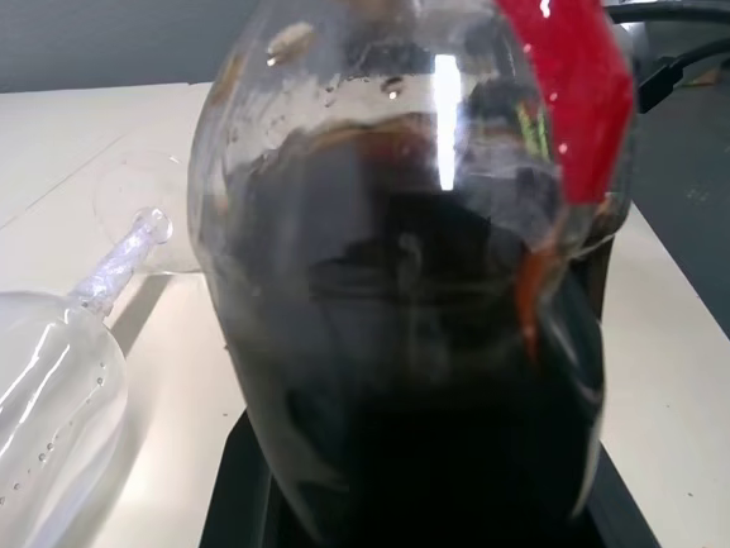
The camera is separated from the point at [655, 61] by 21.5 centimeters.
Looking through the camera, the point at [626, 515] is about 6.3 centimeters away.
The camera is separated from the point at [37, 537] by 15.5 centimeters.
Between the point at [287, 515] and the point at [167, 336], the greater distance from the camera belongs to the point at [167, 336].
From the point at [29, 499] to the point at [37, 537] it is 1.3 centimeters.
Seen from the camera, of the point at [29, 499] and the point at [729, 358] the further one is the point at [729, 358].
